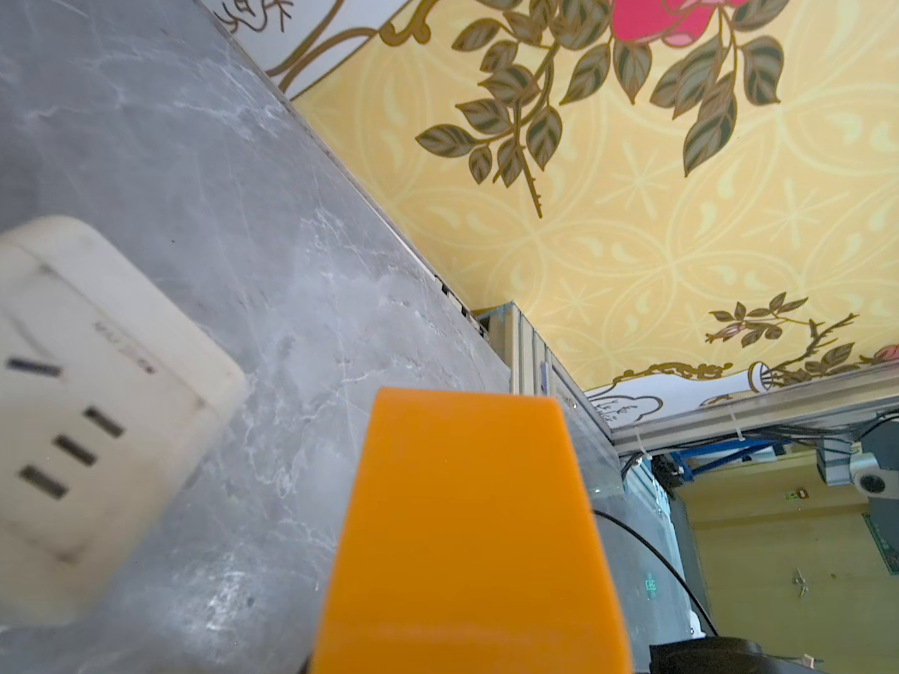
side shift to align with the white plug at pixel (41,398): 7.4 centimeters to the left.
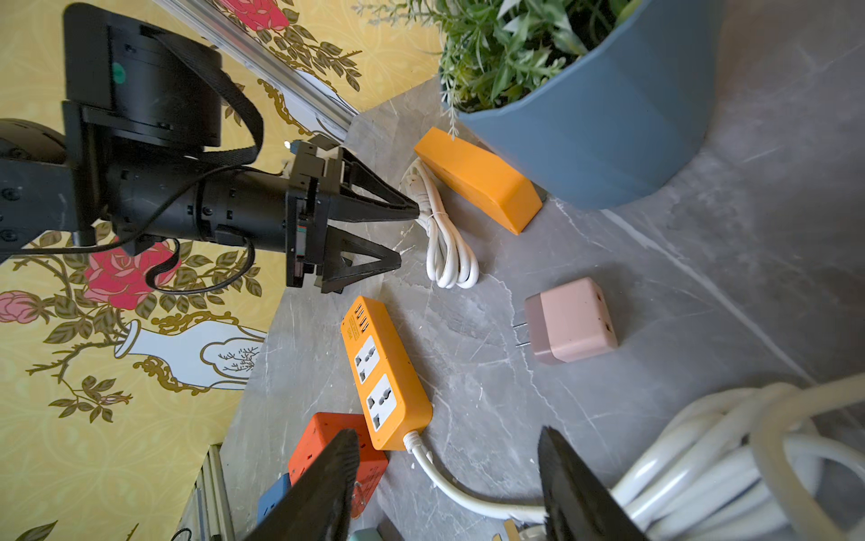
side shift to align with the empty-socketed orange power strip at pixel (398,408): 3.6 centimeters to the left.
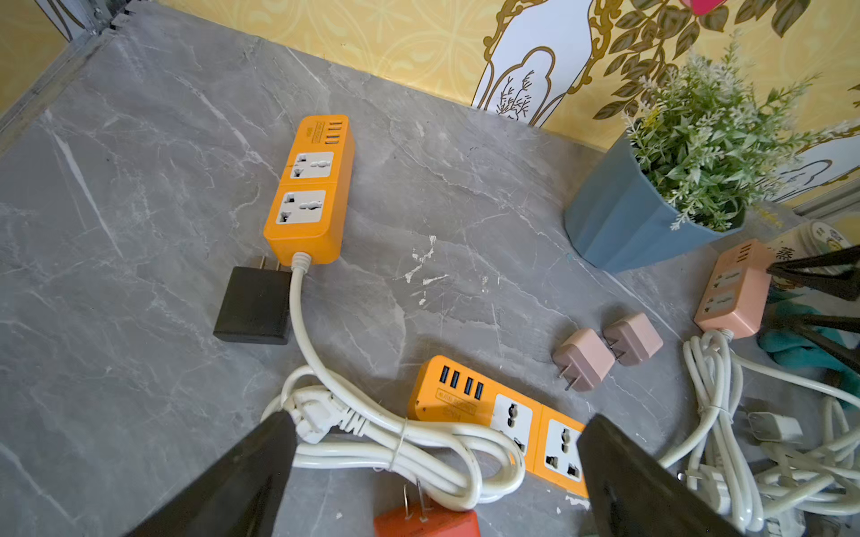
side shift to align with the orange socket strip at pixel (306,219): 9.9 centimeters to the left.
